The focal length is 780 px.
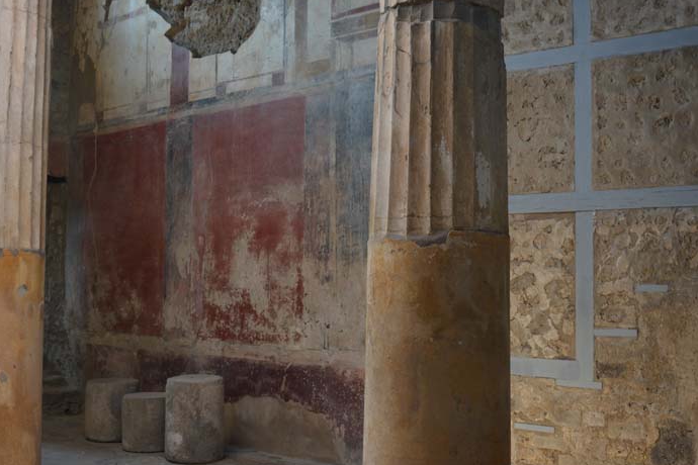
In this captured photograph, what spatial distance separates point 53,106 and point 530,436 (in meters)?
7.29

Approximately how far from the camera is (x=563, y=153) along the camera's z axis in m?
4.66

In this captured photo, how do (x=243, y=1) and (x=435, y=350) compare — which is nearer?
(x=435, y=350)

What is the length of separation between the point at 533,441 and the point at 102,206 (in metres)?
6.13

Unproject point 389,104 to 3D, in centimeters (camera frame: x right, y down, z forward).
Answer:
(15, -47, 286)

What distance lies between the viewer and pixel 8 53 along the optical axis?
539 centimetres

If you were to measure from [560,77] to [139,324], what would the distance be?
5579mm

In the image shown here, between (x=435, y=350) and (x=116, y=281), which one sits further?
(x=116, y=281)

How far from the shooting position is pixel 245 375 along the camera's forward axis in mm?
7432

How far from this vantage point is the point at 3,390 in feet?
16.9

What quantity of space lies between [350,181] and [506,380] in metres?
3.99

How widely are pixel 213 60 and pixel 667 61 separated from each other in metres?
4.84

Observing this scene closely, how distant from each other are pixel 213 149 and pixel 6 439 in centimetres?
357

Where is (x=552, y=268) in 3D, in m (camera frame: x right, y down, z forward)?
(1.22, 0.21, 4.65)

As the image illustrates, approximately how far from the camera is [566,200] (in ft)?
15.2

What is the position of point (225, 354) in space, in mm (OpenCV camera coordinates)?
(-1202, 1184, 7643)

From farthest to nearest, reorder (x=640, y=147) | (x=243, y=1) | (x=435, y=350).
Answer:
(x=243, y=1), (x=640, y=147), (x=435, y=350)

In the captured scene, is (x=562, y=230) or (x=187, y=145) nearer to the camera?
(x=562, y=230)

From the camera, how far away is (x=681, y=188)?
168 inches

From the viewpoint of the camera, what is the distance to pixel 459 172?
9.08 ft

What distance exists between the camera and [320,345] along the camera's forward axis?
684 centimetres

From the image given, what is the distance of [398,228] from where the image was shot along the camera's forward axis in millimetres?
2803

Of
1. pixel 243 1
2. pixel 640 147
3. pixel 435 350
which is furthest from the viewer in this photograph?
pixel 243 1
